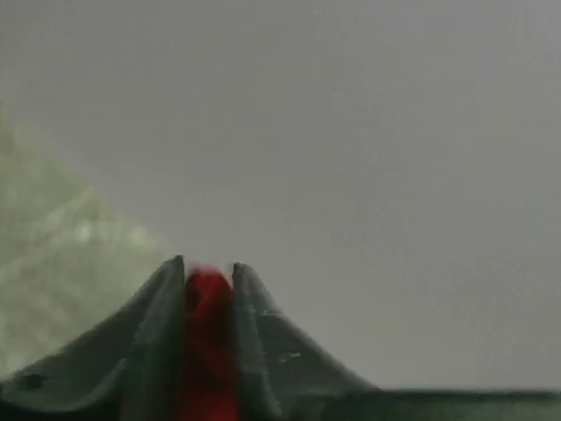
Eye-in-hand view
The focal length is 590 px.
1. Okay, pixel (113, 198) versus pixel (522, 275): which one's closer to the camera?
pixel (522, 275)
2. In this picture, how far from the camera is pixel (180, 112), in inches?
roughly 19.8 inches
3. At what distance from the camera does pixel (249, 352) appear, in inches?
roughly 3.5 inches
4. Compute the depth of pixel (521, 36) in camera coordinates. I need it in inches.
roughly 14.9 inches
5. What's the z-distance of pixel (489, 196) from the camera, in inches?
roughly 18.3 inches
6. Does pixel (459, 144) fall at a range of less than 7 inches from the camera?
no
7. If I drew a straight line from pixel (522, 275) to pixel (180, 112), how long would it be, in inches?
roughly 12.5 inches
